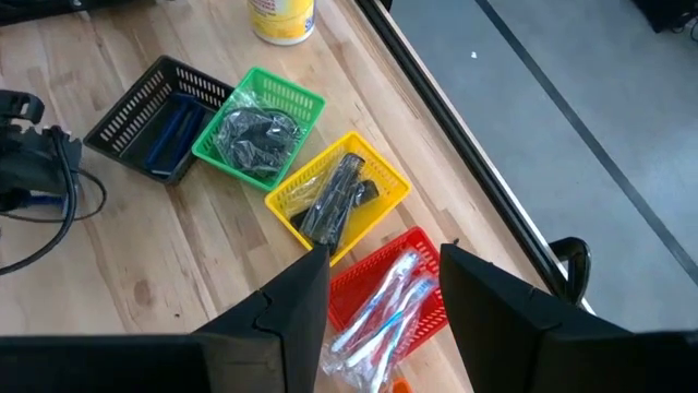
<question>Measure the gap from the fingertips to the green basket at <281, 93>. Use a full sentence.</question>
<answer>The green basket at <281, 93> lies roughly 43.5 cm from the fingertips.</answer>
<question>Measure the gap from the fingertips to the yellow basket at <394, 186>. Use a full sentence.</question>
<answer>The yellow basket at <394, 186> lies roughly 36.5 cm from the fingertips.</answer>
<question>Measure the gap from the fingertips to the red basket at <352, 287>. Use a full sentence.</question>
<answer>The red basket at <352, 287> lies roughly 35.2 cm from the fingertips.</answer>
